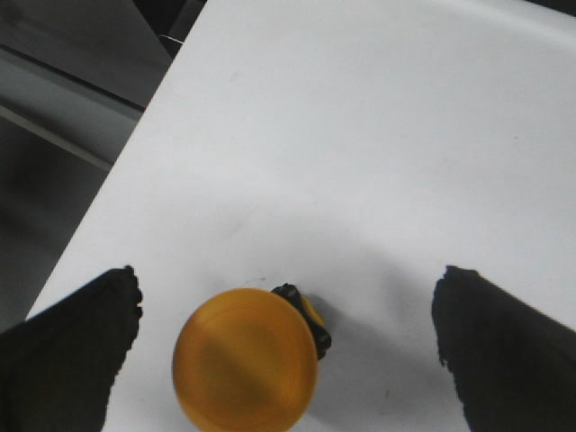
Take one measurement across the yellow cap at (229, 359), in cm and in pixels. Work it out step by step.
Physical size ≈ 3.8 cm
Edges: (173, 359), (316, 359)
Apparent size = 316 - 173 = 143 px
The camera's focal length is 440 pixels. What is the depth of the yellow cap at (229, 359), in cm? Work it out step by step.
Distance = focal length · physical size / apparent size = 440 · 3.8 / 143 = 11.7 cm
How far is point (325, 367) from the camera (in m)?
0.180
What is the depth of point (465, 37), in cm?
21.1
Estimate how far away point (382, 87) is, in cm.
20.9
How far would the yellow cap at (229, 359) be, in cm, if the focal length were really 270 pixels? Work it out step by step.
Distance = focal length · physical size / apparent size = 270 · 3.8 / 143 = 7.2 cm
